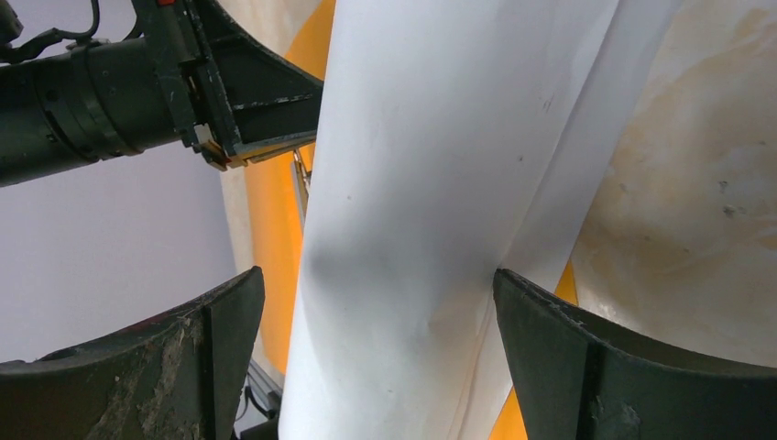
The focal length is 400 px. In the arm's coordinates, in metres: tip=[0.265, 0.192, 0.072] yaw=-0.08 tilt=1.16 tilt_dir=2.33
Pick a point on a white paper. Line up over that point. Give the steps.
White paper: at (457, 77)
Going straight down, the gripper lands at: (389, 275)
Offset right in the image ≈ 0.017 m
Offset up in the image ≈ 0.071 m
Image right, in the arm's axes = (cos(yaw), sin(yaw)) = (cos(-0.08), sin(-0.08)) = (0.997, -0.080)
Image up, in the arm's axes = (-sin(yaw), cos(yaw)) = (0.080, 0.997)
Move = offset right * image right + offset up * image up = 0.017 * (0.997, -0.080) + 0.071 * (0.080, 0.997) = (0.023, 0.069) m
New position = tip + move = (0.265, 0.192) + (0.023, 0.069) = (0.288, 0.261) m
Length of the move = sqrt(0.023^2 + 0.069^2) = 0.073 m
Lined up before moving (within 0.02 m)? 0.073 >= 0.02, so no
